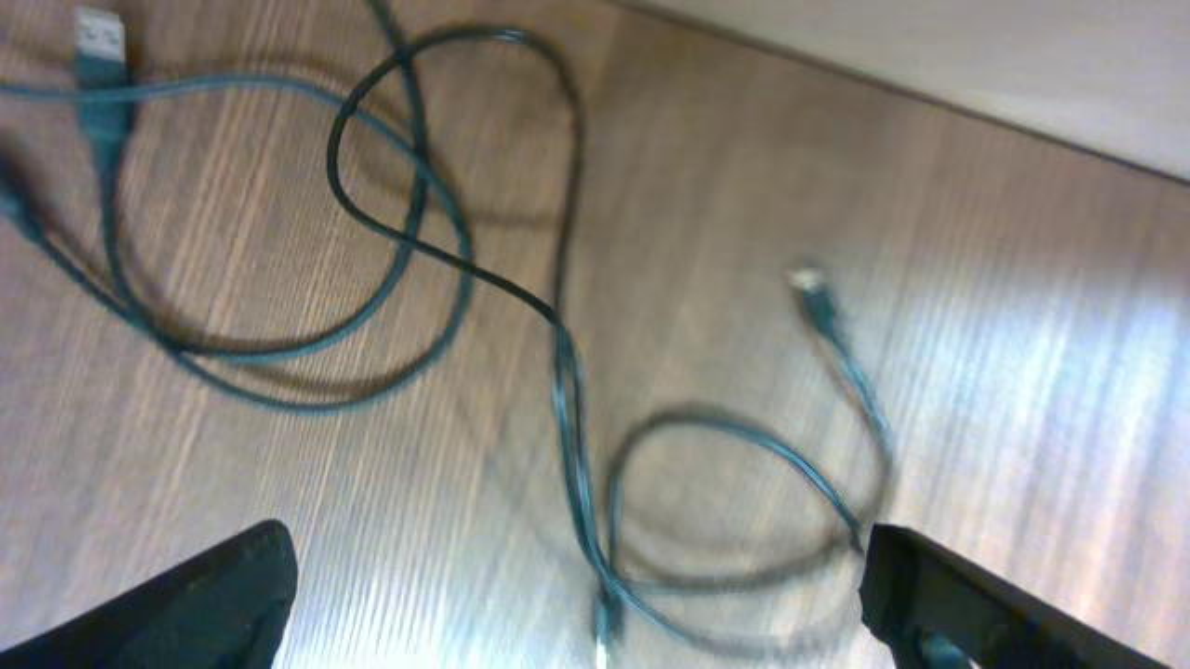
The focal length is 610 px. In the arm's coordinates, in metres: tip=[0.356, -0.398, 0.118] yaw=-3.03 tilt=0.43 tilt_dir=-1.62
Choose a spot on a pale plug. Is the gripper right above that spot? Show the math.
Pale plug: at (103, 38)
Where the gripper would land: (566, 425)
Offset right in the image ≈ -0.159 m
Offset up in the image ≈ 0.136 m
Image right, in the arm's axes = (cos(yaw), sin(yaw)) = (cos(-3.03), sin(-3.03)) = (-0.994, -0.111)
Image up, in the arm's axes = (-sin(yaw), cos(yaw)) = (0.111, -0.994)
Move = offset right * image right + offset up * image up = -0.159 * (-0.994, -0.111) + 0.136 * (0.111, -0.994) = (0.173, -0.118) m
New position = tip + move = (0.356, -0.398) + (0.173, -0.118) = (0.529, -0.516) m
Length of the move = sqrt(0.173^2 + (-0.118)^2) = 0.209 m
Lined up (within 0.02 m)? 0.209 >= 0.02, so no
